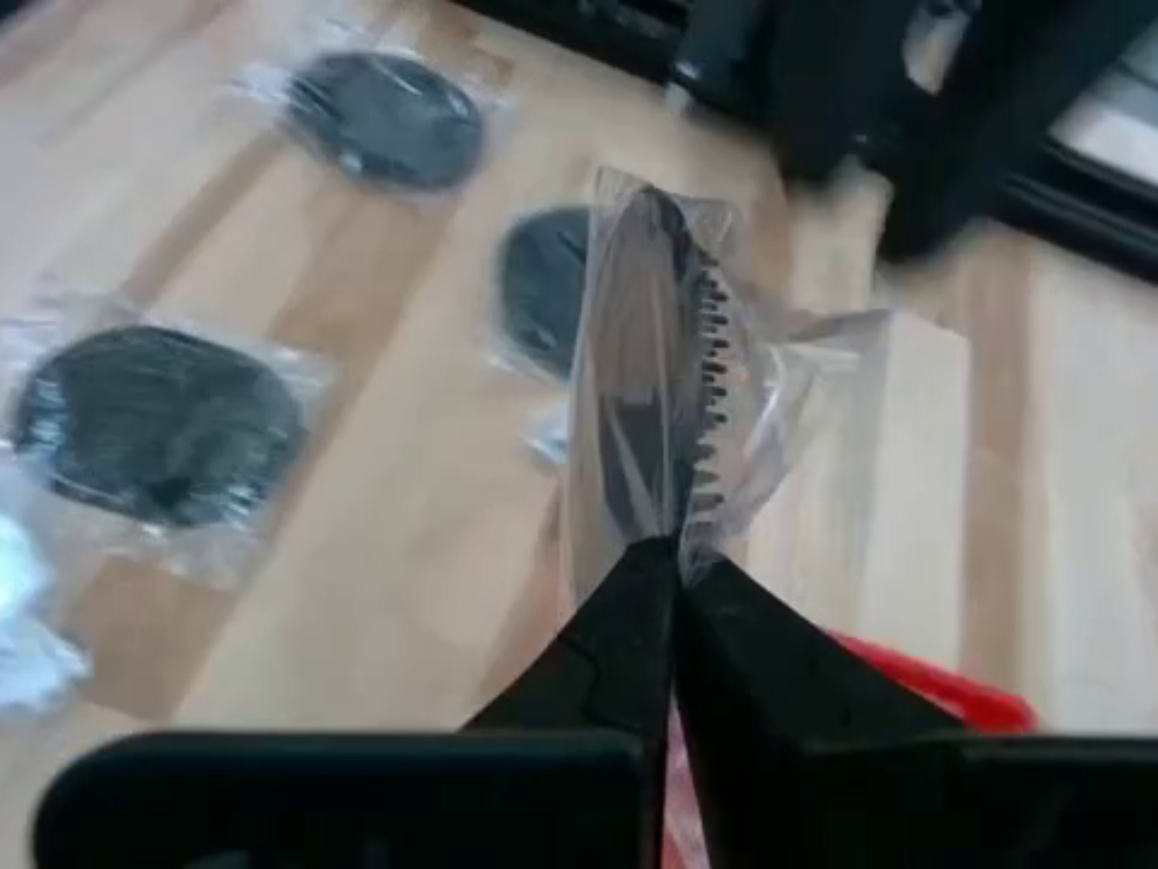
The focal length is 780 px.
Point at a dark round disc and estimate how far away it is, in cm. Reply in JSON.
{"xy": [158, 426], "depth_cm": 27.8}
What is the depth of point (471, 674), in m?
0.267
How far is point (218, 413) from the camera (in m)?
0.287
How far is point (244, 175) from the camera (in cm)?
35.3
